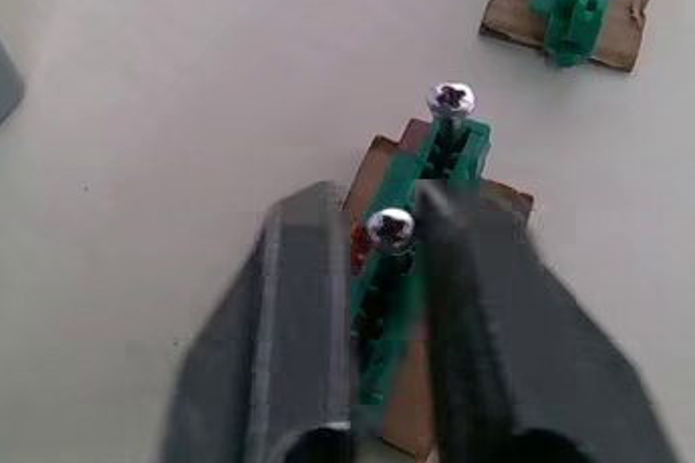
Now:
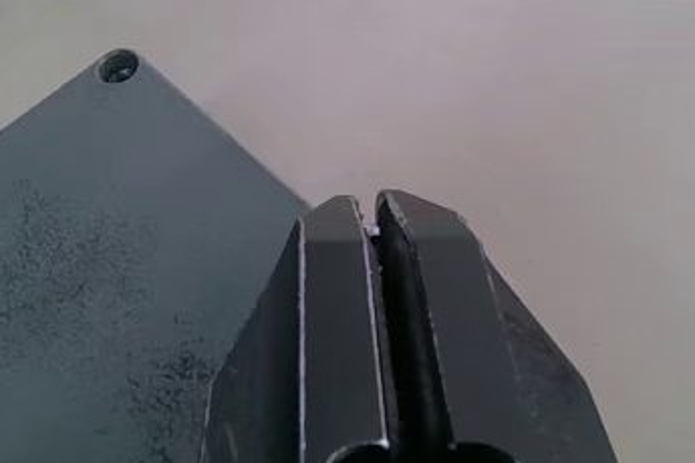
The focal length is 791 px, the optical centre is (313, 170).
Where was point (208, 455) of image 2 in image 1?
on the gripper
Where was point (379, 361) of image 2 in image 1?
on the gripper
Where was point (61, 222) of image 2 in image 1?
out of view
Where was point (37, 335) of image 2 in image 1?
out of view
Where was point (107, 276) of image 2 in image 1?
out of view
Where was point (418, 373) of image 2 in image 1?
on the gripper
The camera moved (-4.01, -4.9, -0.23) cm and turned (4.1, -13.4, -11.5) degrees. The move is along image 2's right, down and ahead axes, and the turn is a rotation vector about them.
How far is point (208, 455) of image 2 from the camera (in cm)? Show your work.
In image 1: it moves with the camera, so can't triangulate
Depth by eye ≈ 6.4 cm
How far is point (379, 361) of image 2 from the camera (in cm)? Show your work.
In image 1: it moves with the camera, so can't triangulate
Depth by eye ≈ 6.5 cm
